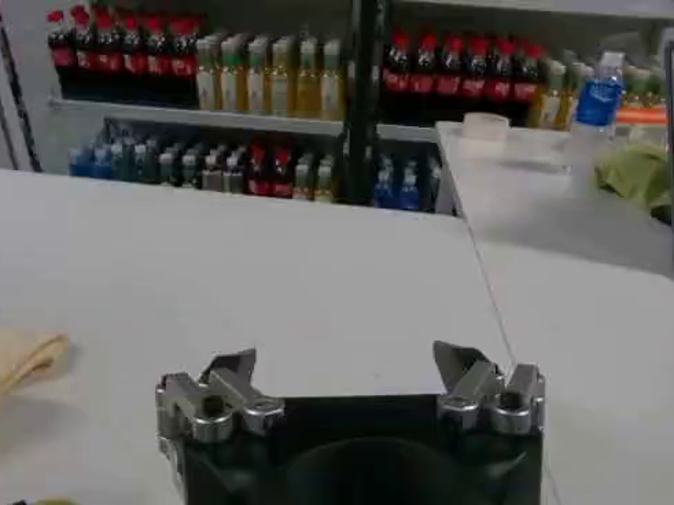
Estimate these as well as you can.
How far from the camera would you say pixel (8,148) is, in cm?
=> About 207.9 cm
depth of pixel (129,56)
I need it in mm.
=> About 1298 mm
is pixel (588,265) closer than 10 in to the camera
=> No
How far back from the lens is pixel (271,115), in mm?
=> About 1327 mm
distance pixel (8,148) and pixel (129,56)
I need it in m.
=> About 1.210 m
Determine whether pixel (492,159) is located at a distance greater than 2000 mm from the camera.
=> No
